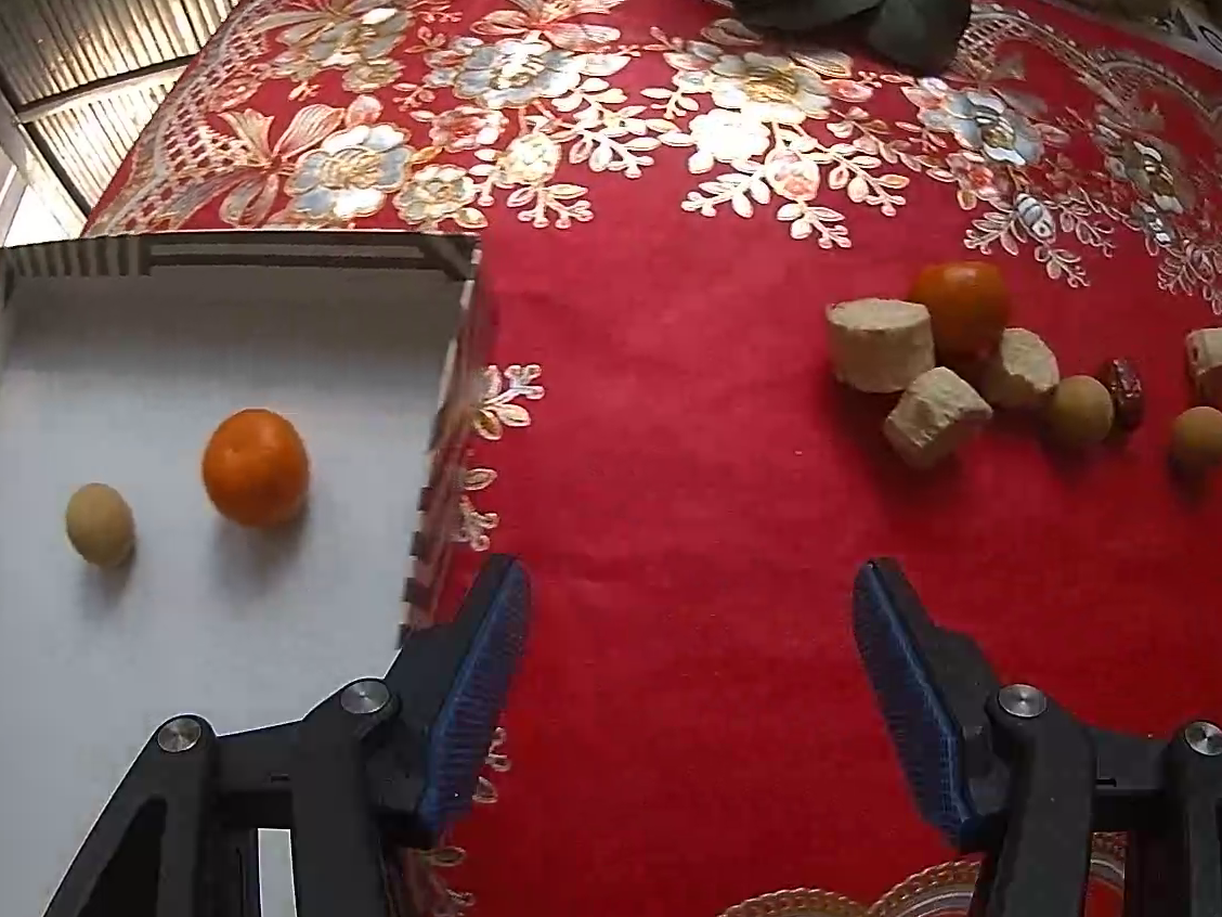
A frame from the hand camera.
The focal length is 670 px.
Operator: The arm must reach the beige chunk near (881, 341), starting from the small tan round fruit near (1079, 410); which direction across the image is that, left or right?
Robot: left
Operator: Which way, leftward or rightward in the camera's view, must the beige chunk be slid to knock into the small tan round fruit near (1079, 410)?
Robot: rightward
